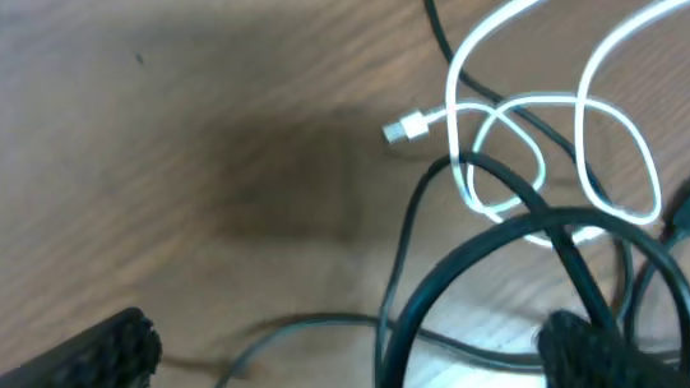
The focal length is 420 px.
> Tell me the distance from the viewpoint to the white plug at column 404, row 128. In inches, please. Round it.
~10 in
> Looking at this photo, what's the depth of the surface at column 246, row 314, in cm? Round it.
~25 cm
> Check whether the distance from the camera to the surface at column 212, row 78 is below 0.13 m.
nope
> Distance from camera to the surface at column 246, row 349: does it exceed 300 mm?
nope
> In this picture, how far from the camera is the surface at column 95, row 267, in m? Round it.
~0.27 m
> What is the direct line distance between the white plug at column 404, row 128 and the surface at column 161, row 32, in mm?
~189 mm
